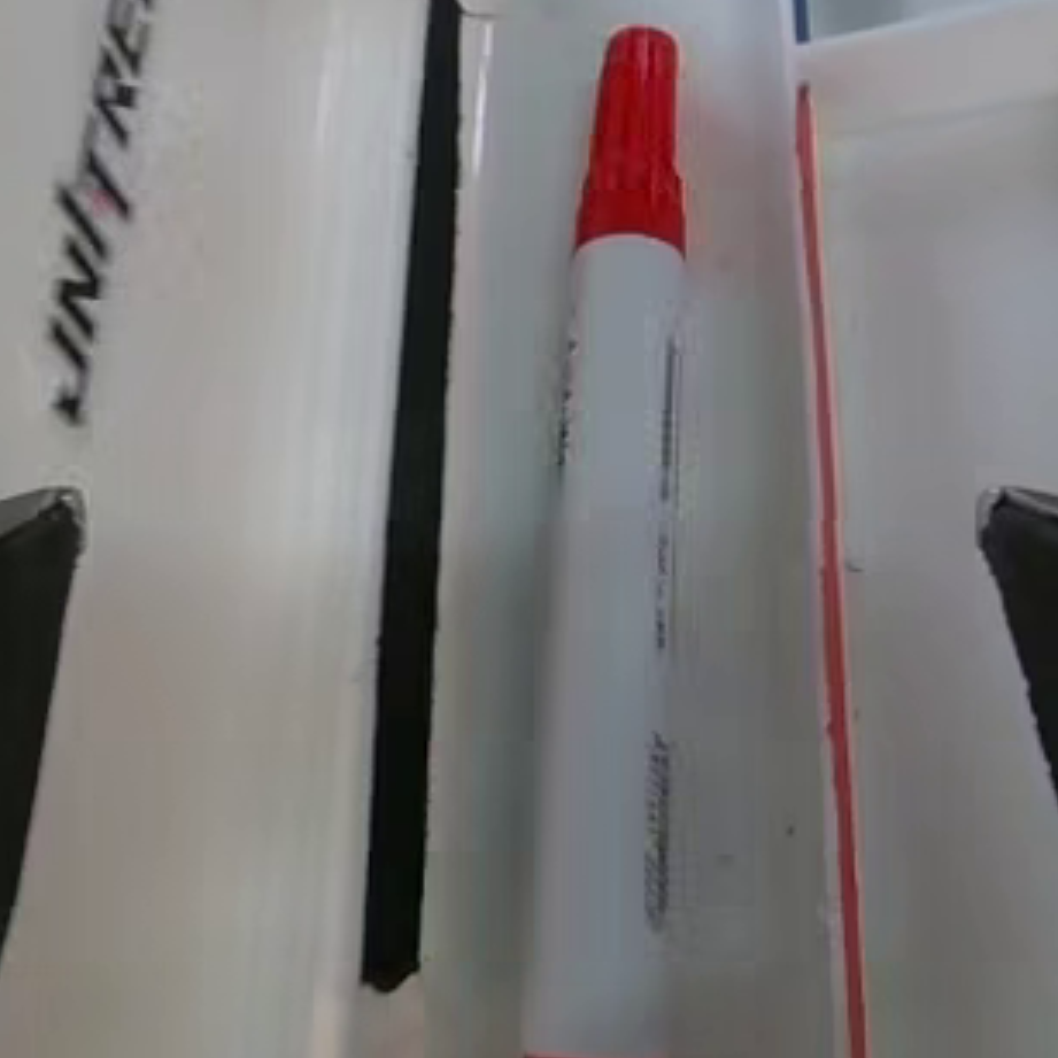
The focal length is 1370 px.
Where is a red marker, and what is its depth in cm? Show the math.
Position in the image: (597, 973)
Edge pixels: (553, 583), (670, 589)
Size in pixels = √((670 − 553)² + (589 − 583)²) = 117 px
Actual size ≈ 1.3 cm
Depth = focal length × actual size / size in pixels = 1370 × 1.3 / 117 = 15.2 cm
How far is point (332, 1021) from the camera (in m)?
0.148
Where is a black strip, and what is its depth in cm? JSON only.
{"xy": [429, 318], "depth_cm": 17.4}
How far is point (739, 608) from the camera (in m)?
0.148
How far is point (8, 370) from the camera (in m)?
0.113
